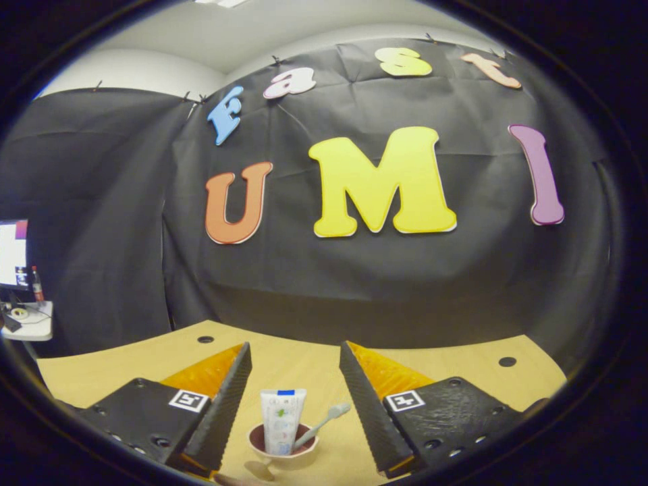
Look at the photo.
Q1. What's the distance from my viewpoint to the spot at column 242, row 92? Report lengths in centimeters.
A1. Roughly 72.6 centimeters from the viewpoint.

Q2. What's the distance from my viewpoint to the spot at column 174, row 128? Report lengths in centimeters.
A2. Roughly 83.3 centimeters from the viewpoint.

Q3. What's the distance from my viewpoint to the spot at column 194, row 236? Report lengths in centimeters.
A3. Roughly 74.9 centimeters from the viewpoint.

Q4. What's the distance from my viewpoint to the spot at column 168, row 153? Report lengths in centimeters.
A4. Roughly 82.9 centimeters from the viewpoint.

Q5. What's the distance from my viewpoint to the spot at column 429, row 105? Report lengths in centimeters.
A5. Roughly 44.3 centimeters from the viewpoint.

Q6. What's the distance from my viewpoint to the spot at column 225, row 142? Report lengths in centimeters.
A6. Roughly 73.3 centimeters from the viewpoint.

